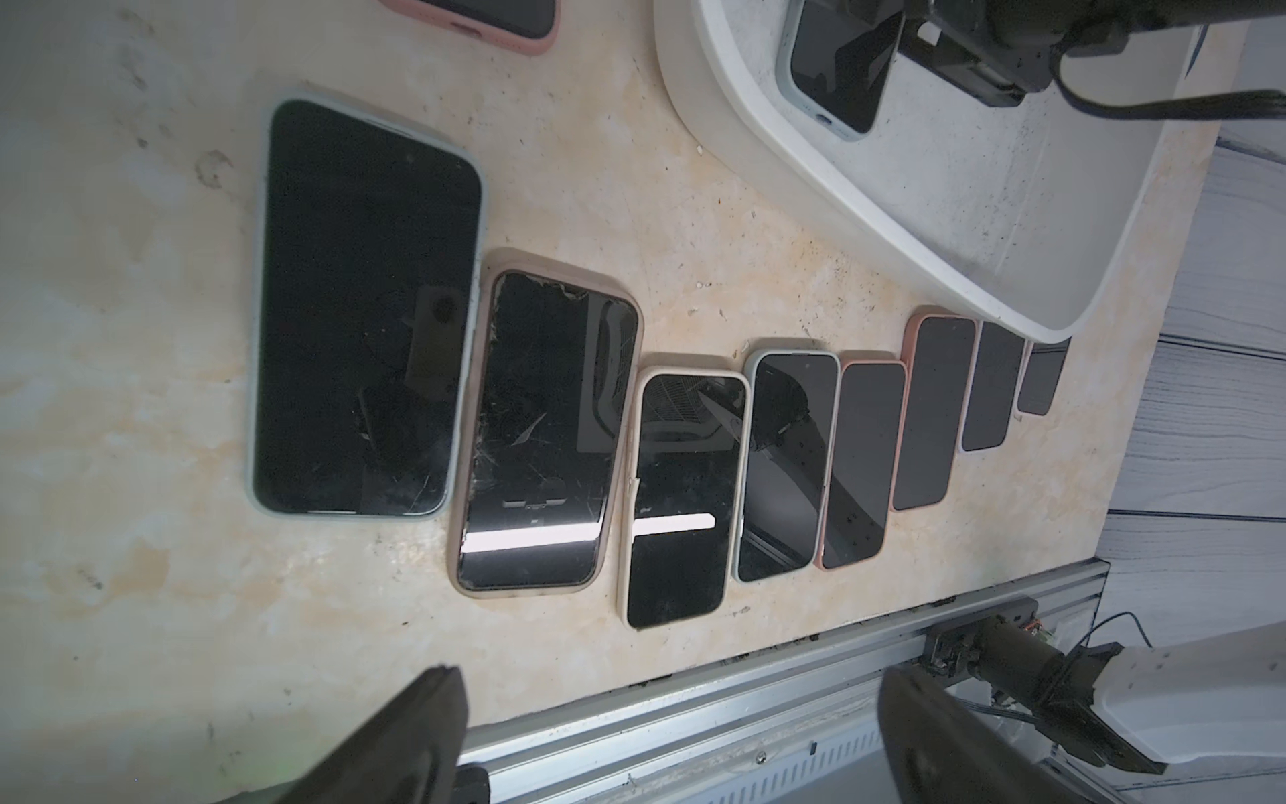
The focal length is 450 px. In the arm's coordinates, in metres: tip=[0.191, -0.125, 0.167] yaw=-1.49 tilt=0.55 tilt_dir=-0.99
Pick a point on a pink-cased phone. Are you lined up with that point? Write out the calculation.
Pink-cased phone: at (475, 29)
Going straight down, the gripper lands at: (514, 469)
Gap right in the image ~ -0.004 m
Gap up in the image ~ 0.176 m
Image right, in the arm's axes = (cos(yaw), sin(yaw)) = (cos(-1.49), sin(-1.49)) = (0.081, -0.997)
Image up, in the arm's axes = (-sin(yaw), cos(yaw)) = (0.997, 0.081)
Move = gap right * image right + gap up * image up = -0.004 * (0.081, -0.997) + 0.176 * (0.997, 0.081) = (0.175, 0.018) m
Target = tip + move = (0.191, -0.125) + (0.175, 0.018) = (0.366, -0.107) m
Length of the move = sqrt(0.175**2 + 0.018**2) = 0.176 m
Lined up (within 0.02 m)? 0.176 >= 0.02, so no
